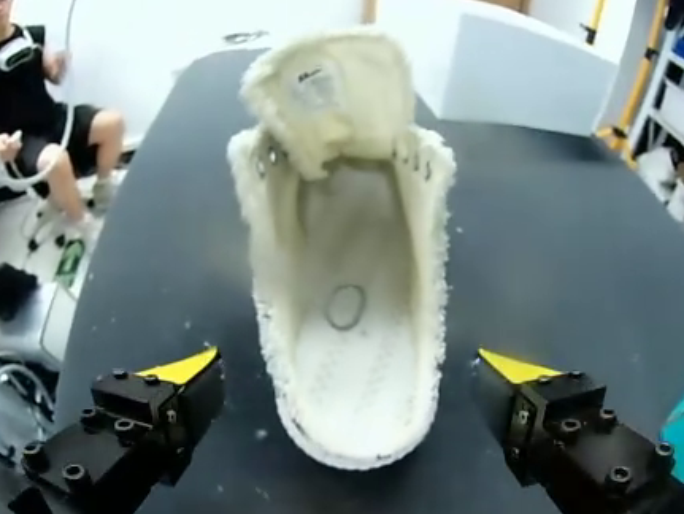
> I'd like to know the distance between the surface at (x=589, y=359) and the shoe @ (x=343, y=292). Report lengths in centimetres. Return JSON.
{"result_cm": 17.4}
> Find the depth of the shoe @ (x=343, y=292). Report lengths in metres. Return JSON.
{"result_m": 0.195}
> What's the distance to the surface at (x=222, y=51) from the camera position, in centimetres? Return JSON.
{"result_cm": 58.9}
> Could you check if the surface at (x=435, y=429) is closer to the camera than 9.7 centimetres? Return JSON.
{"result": false}
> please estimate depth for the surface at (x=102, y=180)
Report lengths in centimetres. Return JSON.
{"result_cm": 122.5}
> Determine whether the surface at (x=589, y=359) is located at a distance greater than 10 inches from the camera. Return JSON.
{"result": false}
